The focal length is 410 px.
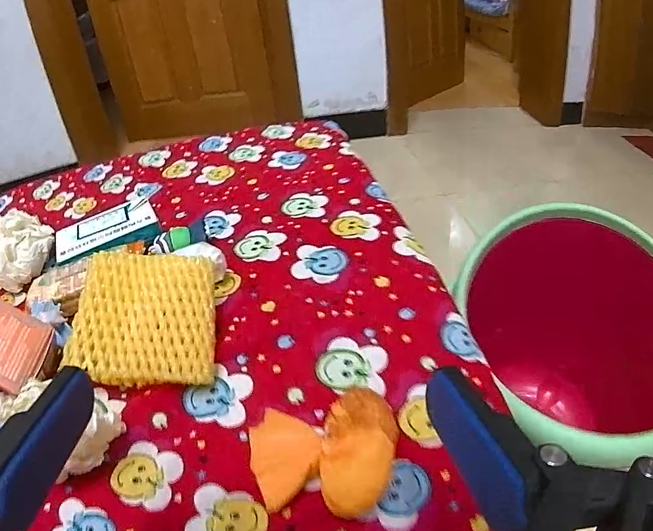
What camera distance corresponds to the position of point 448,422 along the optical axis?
98mm

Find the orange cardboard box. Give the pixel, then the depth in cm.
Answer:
(4, 344), 15.9 cm

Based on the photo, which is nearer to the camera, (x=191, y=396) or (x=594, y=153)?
(x=191, y=396)

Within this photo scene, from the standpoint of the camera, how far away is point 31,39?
105.0 cm

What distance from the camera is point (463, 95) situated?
2043 millimetres

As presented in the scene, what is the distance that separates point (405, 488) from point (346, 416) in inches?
1.79

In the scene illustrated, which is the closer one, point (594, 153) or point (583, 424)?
point (583, 424)

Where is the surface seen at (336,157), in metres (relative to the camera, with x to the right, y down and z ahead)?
(0.012, -0.106, 0.391)

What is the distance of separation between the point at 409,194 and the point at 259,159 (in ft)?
3.337

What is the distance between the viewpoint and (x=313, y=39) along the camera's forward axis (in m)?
1.338

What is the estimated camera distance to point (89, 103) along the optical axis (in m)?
1.424

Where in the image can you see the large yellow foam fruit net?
[145, 321]

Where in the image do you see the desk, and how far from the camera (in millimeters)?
[323,205], 330 millimeters

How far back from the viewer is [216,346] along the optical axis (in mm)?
226

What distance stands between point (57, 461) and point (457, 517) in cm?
15.9

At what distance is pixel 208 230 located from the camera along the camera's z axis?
1.030 ft

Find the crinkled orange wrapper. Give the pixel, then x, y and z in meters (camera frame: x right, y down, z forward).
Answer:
(323,449), at (0.001, 0.080, 0.163)

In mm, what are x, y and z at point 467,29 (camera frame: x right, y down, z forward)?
(1396, -2135, 3133)

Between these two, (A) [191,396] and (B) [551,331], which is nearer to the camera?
(A) [191,396]

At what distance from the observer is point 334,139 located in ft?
1.392

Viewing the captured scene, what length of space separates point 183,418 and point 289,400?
57 millimetres
